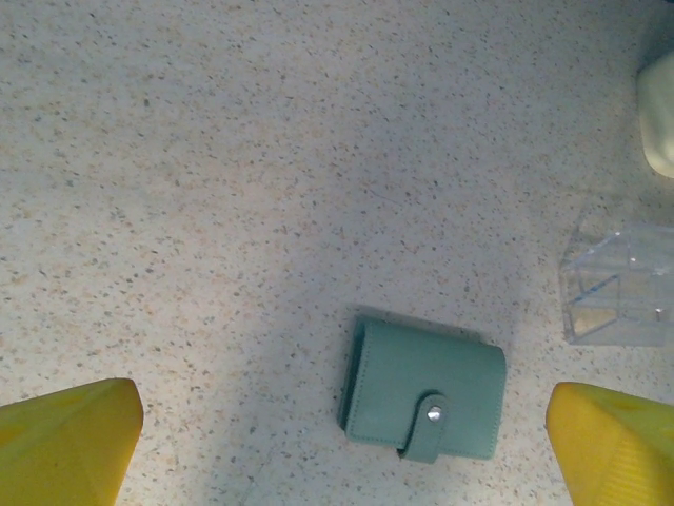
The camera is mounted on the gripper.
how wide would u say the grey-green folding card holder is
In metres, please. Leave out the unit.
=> 0.107
